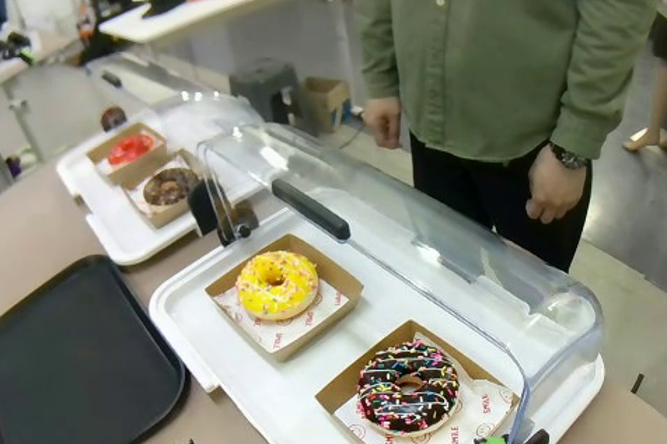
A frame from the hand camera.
Question: check: width of the yellow donut at (276,285) < 0.06 meters? (Y/N)
Answer: N

Question: check: width of the sprinkled donut at (416,364) < 0.04 meters? (Y/N)
Answer: N

Question: closest to cam between the yellow donut at (276,285) and the sprinkled donut at (416,364)?
Answer: Comparing the yellow donut at (276,285) and the sprinkled donut at (416,364), the smaller distance from the camera belongs to the sprinkled donut.

Question: Work out how far the black tray is from the camera's viewpoint. Roughly is fine.
Answer: The black tray sits 0.55 meters from the camera.

Question: What's the distance to the square brown cardboard holder at (332,273) from the camera position? Roughly is fine.
Answer: Along the camera's viewing axis, the square brown cardboard holder at (332,273) is 0.59 meters out.

Question: For the log: distance between the square brown cardboard holder at (332,273) and the yellow donut at (276,285)? Roughly is fine.
Answer: The vector from the square brown cardboard holder at (332,273) to the yellow donut at (276,285) has a length of 0.07 meters.

